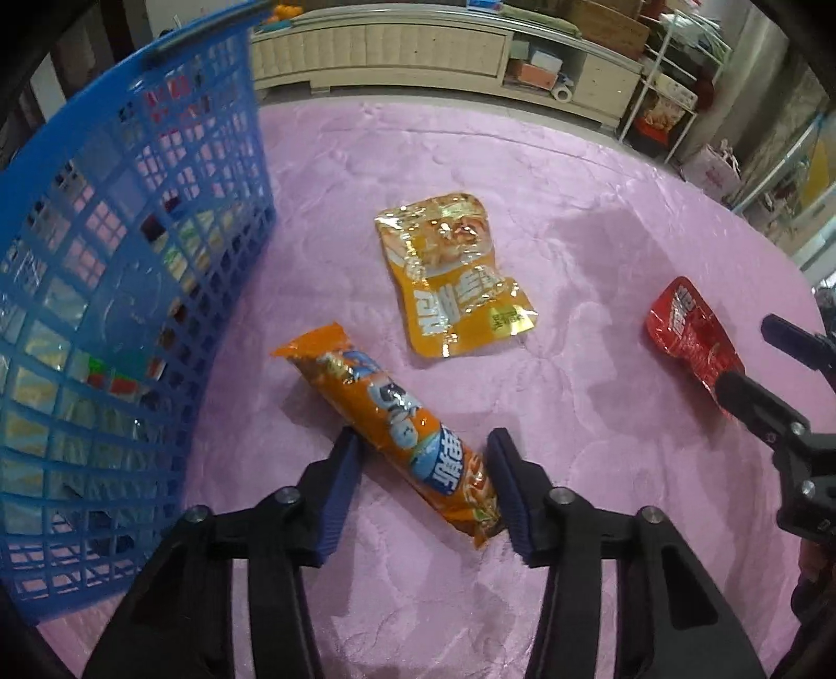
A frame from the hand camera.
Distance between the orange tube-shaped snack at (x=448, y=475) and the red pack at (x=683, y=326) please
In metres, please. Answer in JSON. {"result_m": 0.170}
